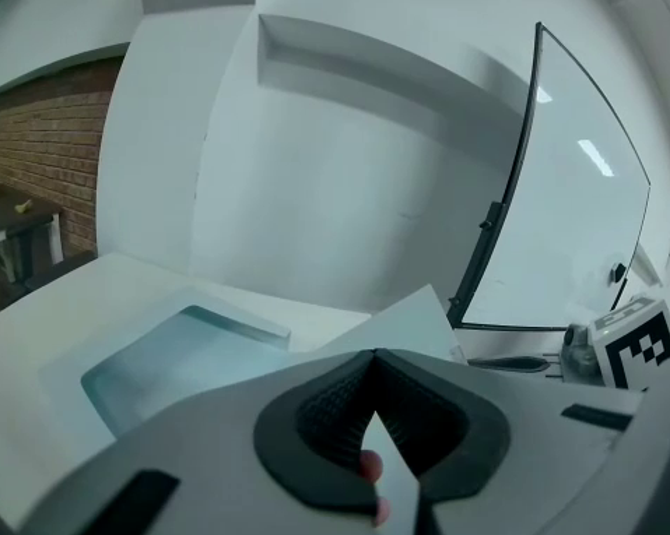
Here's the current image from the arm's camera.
Q: is point (223, 192) behind the black-framed board at (560, 204) depth-wise
Return JSON.
A: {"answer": true}
Q: Tell me the distance from the viewpoint to point (504, 84). Measure in cm. Return JSON.
A: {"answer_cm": 37.1}
Q: Distance of point (375, 359) from the lens, in cm? Return JSON.
A: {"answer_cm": 9.9}
Q: What distance separates point (497, 137) from the camera, in cm? Return JSON.
A: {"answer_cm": 56.8}
Q: Please tell me whether point (395, 158) or point (281, 245) is farther from the camera. Return JSON.
A: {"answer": "point (281, 245)"}
Q: At what distance from the camera does point (307, 108) appear, in cm? Return JSON.
A: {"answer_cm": 55.3}
